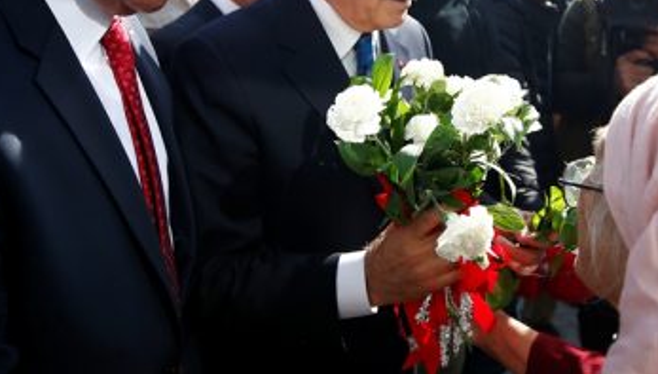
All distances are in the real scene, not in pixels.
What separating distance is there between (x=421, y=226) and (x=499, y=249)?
0.33 meters

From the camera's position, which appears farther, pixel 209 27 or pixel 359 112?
pixel 209 27

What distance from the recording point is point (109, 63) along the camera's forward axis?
174cm

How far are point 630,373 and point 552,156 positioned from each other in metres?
2.97

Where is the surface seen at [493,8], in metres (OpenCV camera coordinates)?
(0.94, -1.02, 4.13)

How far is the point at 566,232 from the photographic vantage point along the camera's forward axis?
79.5 inches

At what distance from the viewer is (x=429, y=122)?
174 cm

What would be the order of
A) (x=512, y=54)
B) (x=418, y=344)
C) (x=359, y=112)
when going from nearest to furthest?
(x=359, y=112)
(x=418, y=344)
(x=512, y=54)

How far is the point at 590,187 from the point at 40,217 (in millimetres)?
1193

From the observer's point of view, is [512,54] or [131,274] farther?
[512,54]

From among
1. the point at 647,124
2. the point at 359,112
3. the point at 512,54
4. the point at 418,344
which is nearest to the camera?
the point at 647,124

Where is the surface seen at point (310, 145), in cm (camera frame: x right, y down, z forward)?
(-5, -12, 207)

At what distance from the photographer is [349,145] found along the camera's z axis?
1.79 meters

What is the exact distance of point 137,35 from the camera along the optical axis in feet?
6.92

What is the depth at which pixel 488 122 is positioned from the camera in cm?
173

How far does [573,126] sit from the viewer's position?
4.00 m

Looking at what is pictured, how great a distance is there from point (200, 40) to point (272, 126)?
0.33 m

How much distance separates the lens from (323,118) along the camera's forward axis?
2.08 meters

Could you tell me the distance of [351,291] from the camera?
1.95 meters

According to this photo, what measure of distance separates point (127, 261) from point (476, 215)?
74cm

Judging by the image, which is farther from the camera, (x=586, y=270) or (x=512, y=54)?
(x=512, y=54)

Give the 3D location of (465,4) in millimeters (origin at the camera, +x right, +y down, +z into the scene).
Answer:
(639, -857, 3415)

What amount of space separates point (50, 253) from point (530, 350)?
47.1 inches
